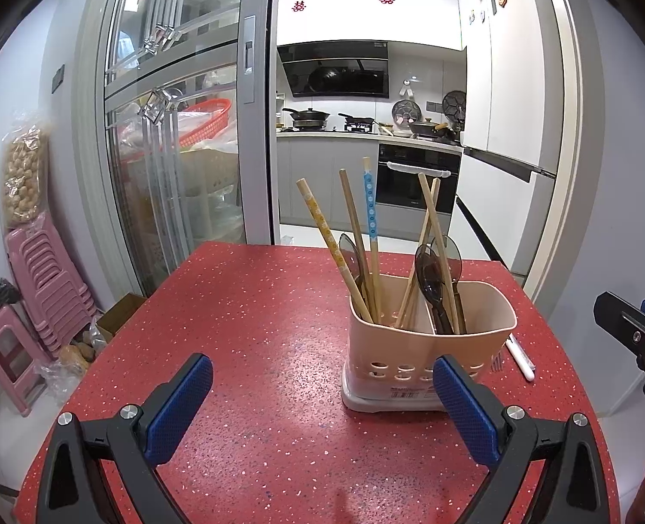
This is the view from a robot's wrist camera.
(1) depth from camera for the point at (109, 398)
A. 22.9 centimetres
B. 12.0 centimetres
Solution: A
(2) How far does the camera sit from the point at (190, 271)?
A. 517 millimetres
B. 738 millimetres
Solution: A
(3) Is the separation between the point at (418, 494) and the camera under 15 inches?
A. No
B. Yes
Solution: B
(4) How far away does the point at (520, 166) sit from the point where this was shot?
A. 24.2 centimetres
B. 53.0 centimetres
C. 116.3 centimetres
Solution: B
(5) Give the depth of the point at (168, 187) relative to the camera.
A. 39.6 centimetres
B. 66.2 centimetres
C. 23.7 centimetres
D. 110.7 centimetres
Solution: B
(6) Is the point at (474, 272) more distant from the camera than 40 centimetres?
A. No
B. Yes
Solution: B
